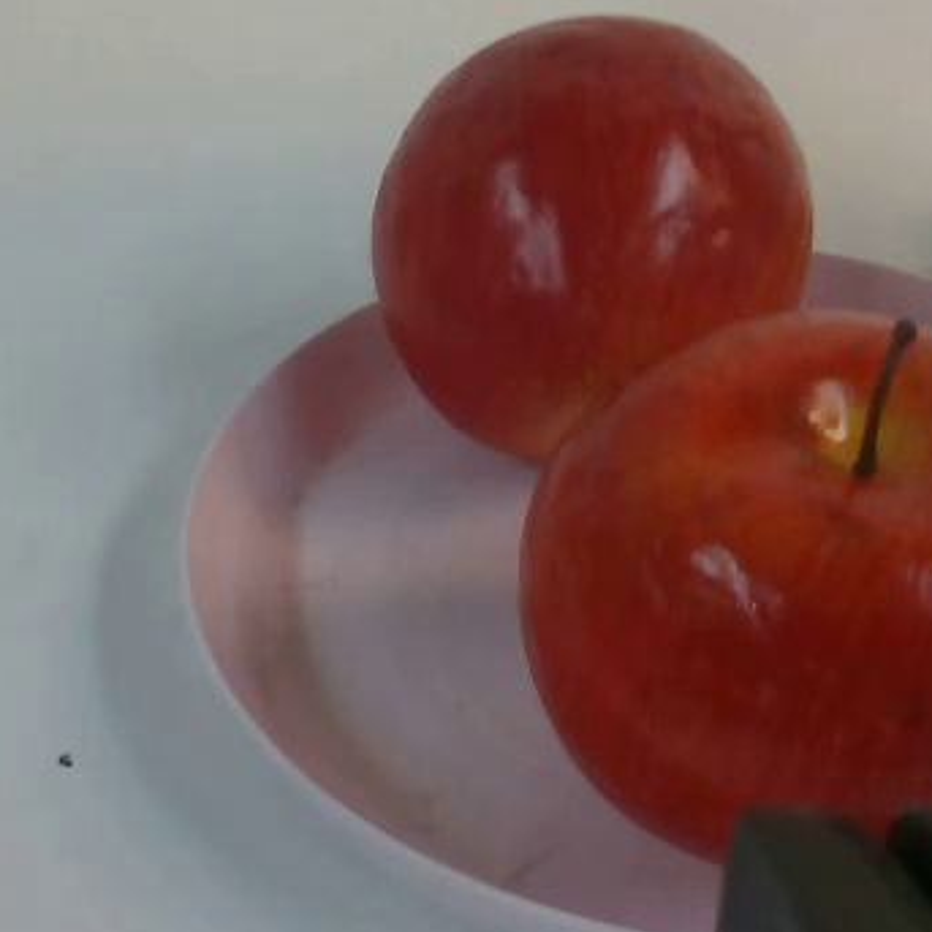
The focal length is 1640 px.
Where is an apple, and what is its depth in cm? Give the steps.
Pixel: (593, 194)
Endpoints: (389, 330), (770, 95)
Size in the image = √((770 - 389)² + (330 - 95)²) = 448 px
True size ≈ 7.5 cm
Depth = focal length × true size / size in the image = 1640 × 7.5 / 448 = 27.5 cm
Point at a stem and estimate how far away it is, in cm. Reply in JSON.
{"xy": [865, 466], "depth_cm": 21.6}
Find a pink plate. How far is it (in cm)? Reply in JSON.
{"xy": [351, 531], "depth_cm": 32.6}
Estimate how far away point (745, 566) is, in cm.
21.1
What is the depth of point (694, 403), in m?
0.23
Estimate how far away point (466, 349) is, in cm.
29.0
